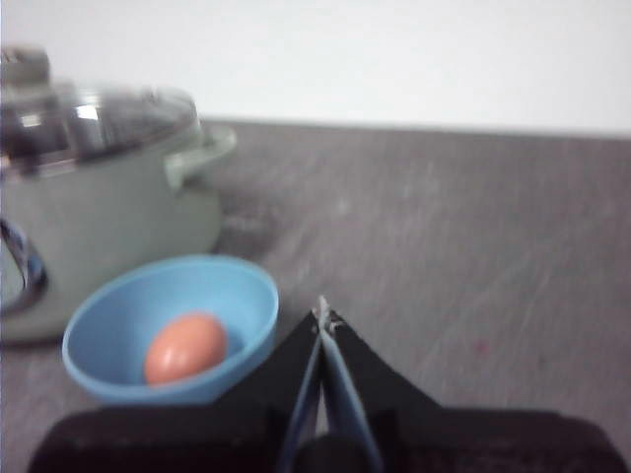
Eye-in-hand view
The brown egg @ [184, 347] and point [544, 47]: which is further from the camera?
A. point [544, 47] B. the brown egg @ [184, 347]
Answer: A. point [544, 47]
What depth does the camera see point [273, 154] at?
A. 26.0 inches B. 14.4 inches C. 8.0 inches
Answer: A. 26.0 inches
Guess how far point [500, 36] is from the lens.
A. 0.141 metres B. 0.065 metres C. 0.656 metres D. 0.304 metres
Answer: C. 0.656 metres
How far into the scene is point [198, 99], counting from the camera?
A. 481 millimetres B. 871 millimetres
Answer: B. 871 millimetres
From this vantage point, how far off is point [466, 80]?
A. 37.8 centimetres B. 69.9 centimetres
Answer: B. 69.9 centimetres
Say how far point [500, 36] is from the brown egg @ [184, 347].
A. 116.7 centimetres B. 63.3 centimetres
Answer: B. 63.3 centimetres
